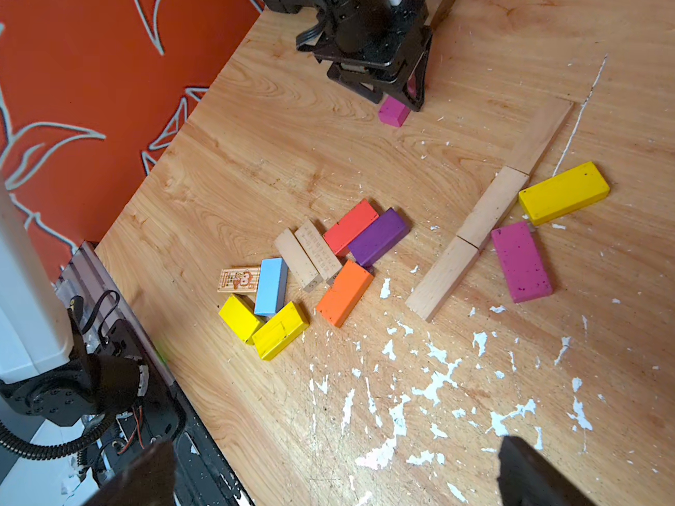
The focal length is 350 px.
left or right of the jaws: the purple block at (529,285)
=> right
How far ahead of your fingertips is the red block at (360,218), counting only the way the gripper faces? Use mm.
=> 285 millimeters
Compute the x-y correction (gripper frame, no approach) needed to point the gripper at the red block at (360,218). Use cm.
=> right: 2.1 centimeters / down: 4.1 centimeters
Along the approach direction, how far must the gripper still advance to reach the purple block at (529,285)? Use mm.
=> 182 millimeters
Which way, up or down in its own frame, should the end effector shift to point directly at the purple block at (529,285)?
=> down
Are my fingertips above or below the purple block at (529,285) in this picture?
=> below
